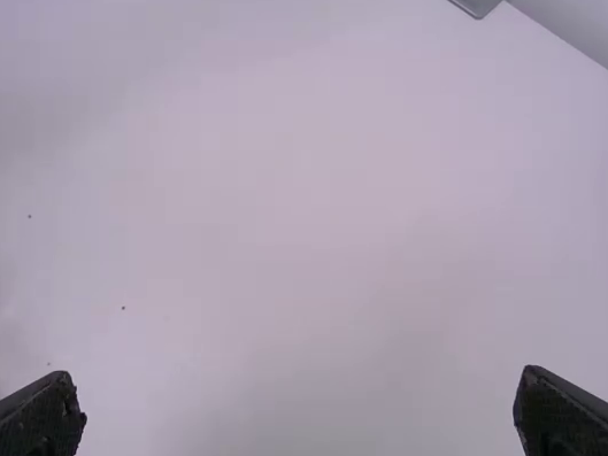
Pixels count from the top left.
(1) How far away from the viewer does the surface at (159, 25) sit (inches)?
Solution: approximately 11.0 inches
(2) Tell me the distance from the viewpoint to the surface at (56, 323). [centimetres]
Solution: approximately 20.8 centimetres
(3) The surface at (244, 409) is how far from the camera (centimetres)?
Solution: approximately 20.1 centimetres
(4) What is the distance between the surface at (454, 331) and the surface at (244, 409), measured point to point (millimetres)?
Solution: approximately 108 millimetres
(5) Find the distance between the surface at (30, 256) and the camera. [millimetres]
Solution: approximately 218 millimetres
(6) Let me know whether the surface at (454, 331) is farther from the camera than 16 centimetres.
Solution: yes
